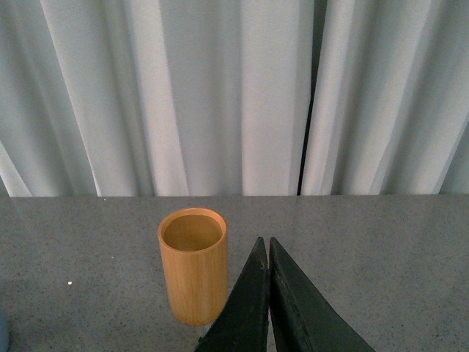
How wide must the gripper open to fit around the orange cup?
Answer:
7.5 centimetres.
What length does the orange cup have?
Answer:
14.9 centimetres.
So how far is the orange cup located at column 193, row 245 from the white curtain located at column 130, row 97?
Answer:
33.4 centimetres.
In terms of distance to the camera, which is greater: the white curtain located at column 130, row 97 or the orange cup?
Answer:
The white curtain.
